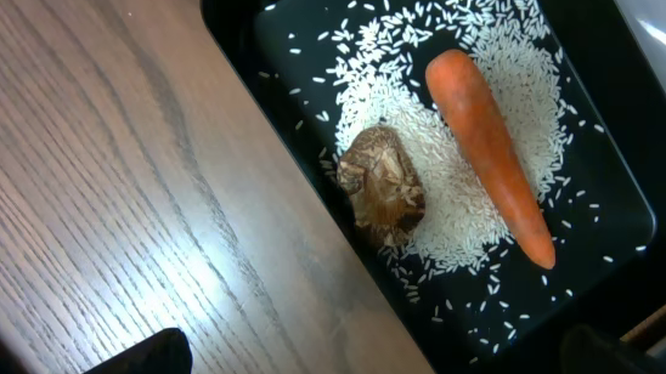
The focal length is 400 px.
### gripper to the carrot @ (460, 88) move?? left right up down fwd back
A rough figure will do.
44 millimetres right, 38 millimetres up, 144 millimetres forward

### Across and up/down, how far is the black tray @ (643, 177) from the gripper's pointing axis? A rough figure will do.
170 millimetres right, 20 millimetres down

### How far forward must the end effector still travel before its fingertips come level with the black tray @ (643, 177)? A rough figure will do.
about 163 millimetres

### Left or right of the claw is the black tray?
right

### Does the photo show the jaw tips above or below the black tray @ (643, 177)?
below

